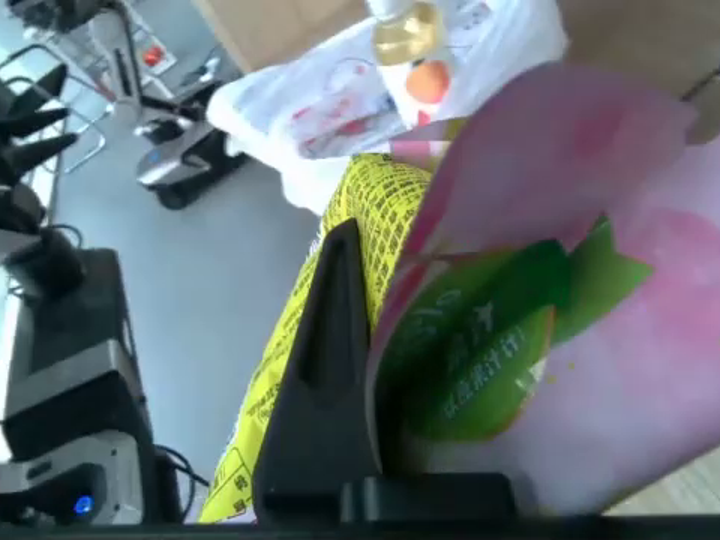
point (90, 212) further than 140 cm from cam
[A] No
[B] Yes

[B] Yes

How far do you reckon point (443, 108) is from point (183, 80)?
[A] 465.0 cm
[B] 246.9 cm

[B] 246.9 cm

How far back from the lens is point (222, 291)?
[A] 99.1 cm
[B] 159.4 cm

[B] 159.4 cm

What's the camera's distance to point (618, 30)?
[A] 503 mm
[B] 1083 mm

[A] 503 mm

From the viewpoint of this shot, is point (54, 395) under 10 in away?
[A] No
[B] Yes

[A] No

